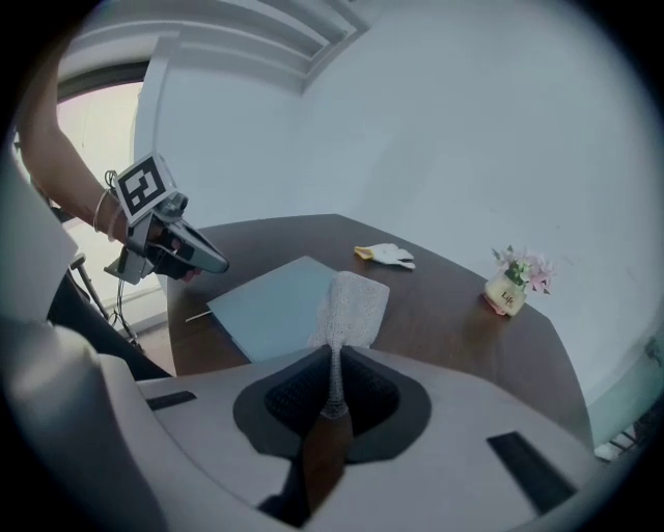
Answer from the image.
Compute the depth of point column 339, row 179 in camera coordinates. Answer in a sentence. The image puts point column 339, row 179 at a depth of 848 millimetres.
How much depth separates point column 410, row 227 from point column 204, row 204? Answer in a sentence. How much farther point column 204, row 204 is than point column 410, row 227 from the camera: 130 millimetres.
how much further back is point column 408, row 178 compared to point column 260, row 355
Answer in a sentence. Subtracting the depth of point column 260, row 355 from that of point column 408, row 178 gives 452 millimetres.
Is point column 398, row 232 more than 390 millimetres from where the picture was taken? Yes.
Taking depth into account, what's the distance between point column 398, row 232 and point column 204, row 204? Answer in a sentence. Measured point to point, point column 398, row 232 and point column 204, row 204 are 1154 millimetres apart.
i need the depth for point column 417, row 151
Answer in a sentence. Along the camera's viewing axis, point column 417, row 151 is 545 millimetres out.
